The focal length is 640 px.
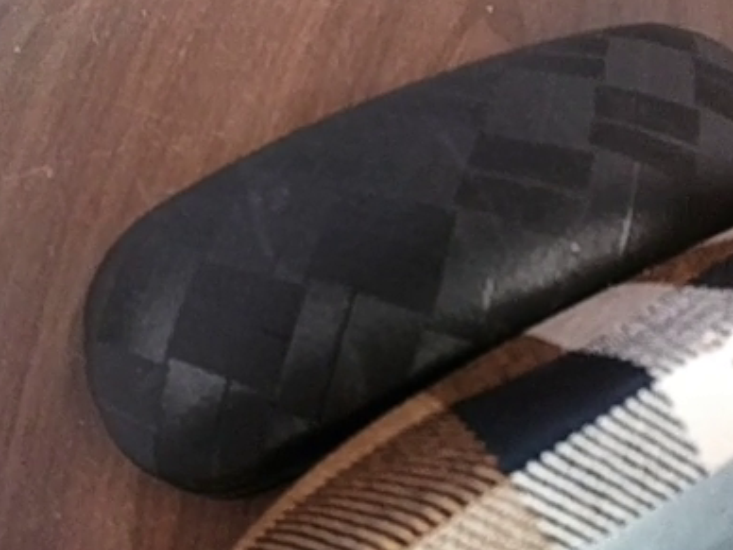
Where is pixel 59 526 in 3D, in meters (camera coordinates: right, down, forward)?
(-0.073, 0.056, 0.129)

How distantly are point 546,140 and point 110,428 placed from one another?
0.094 metres

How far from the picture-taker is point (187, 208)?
0.118m

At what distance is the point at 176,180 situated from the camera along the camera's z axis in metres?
0.156

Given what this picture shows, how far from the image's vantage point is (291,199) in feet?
0.368

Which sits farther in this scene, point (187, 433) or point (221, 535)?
point (221, 535)

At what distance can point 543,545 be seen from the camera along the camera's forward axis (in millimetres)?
48

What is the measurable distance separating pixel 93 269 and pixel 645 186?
0.127m

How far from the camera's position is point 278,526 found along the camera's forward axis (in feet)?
0.207

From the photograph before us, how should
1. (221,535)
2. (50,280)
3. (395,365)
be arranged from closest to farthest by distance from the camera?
(395,365) < (221,535) < (50,280)

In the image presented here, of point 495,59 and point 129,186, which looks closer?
point 495,59

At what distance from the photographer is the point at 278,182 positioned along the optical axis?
0.378ft

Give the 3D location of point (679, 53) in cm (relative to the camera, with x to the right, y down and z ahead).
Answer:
(6.7, -5.0, 12.2)

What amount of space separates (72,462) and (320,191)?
0.282ft

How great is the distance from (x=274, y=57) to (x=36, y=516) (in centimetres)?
13.1

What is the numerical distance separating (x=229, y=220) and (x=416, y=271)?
3.6 cm

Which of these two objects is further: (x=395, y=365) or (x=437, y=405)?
(x=395, y=365)

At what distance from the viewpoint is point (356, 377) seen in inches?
3.85

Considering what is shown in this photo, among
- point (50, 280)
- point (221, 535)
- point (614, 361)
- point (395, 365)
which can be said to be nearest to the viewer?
point (614, 361)

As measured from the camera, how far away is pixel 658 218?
10.2 centimetres

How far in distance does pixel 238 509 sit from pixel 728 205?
116 mm

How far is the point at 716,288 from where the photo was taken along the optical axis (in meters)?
0.060

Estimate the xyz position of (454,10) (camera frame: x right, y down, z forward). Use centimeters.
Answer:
(2.3, -7.5, 16.9)
